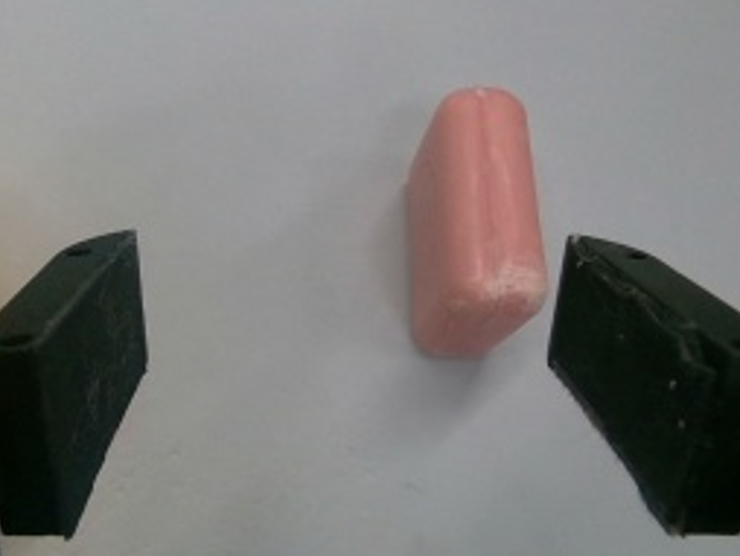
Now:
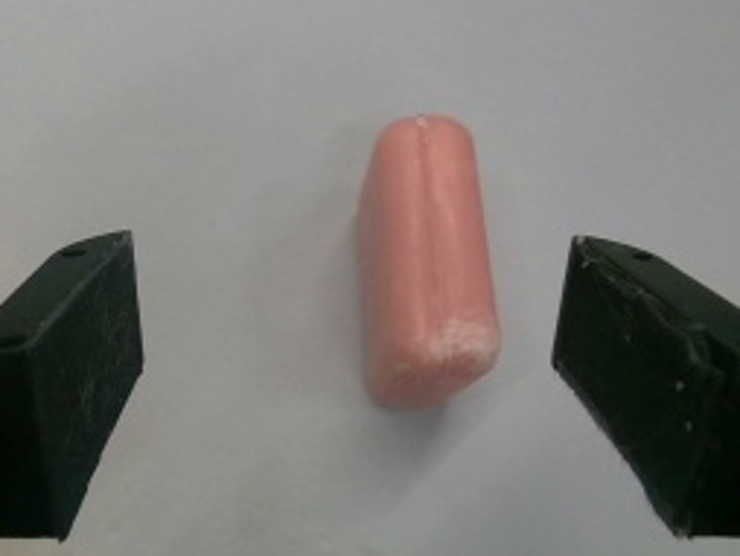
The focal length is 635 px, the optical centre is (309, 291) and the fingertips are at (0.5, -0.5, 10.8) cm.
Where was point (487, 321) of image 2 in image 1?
[537, 267]
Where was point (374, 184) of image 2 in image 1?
[432, 148]
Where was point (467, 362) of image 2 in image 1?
[518, 301]
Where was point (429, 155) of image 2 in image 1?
[487, 121]
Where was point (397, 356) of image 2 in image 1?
[455, 294]
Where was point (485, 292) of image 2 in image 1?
[534, 241]
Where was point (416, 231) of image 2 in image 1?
[475, 185]
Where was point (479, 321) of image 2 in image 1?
[529, 266]
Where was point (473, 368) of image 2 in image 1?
[523, 307]
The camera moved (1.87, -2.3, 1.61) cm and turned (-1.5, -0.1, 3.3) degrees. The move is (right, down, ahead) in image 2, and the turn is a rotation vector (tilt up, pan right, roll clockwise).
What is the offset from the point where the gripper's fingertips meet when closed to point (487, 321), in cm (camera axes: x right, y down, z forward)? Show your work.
Same point in image 1: (537, 267)
Lens distortion: small
Without the rotation = (537, 267) rotated by (1.5, 0.1, -3.3) degrees = (536, 237)
Parallax in y = 237 - 321 = -84 px
Pixels from centre = 237 - 291 = -54 px
Depth = (focal length * move down - pixels from centre * move ahead) / parallax = (635 * (-2.3) - (-54) * 1.61) / (-84) = (-1460.5 - (-86.94)) / (-84) = -1373.56 / (-84) = 16.4 cm
Right of the camera = (x - centre x) * depth / focal length = (487 - 309) * 16.4 / 635 = 4.6 cm
Down from the camera = (y - centre y) * depth / focal length = (321 - 291) * 16.4 / 635 = 0.8 cm
From the fingertips = (right, down, depth) - fingertips = (4.6, 0.8, 16.4) - (0.5, -0.5, 10.8) = (4.1, 1.3, 5.6) cm
Between the fingers? no
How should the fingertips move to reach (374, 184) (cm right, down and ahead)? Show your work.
Same point in image 1: (432, 148)
Lens distortion: small
Without the rotation = (432, 148) rotated by (1.5, 0.1, -3.3) degrees = (425, 123)
Parallax in y = 123 - 184 = -61 px
Pixels from centre = 123 - 291 = -168 px
Depth = (focal length * move down - pixels from centre * move ahead) / parallax = (635 * (-2.3) - (-168) * 1.61) / (-61) = (-1460.5 - (-270.48)) / (-61) = -1190.02 / (-61) = 19.5 cm
Right of the camera = (x - centre x) * depth / focal length = (374 - 309) * 19.5 / 635 = 2.0 cm
Down from the camera = (y - centre y) * depth / focal length = (184 - 291) * 19.5 / 635 = -3.3 cm
From the fingertips = (right, down, depth) - fingertips = (2.0, -3.3, 19.5) - (0.5, -0.5, 10.8) = (1.5, -2.8, 8.7) cm
Between the fingers? no
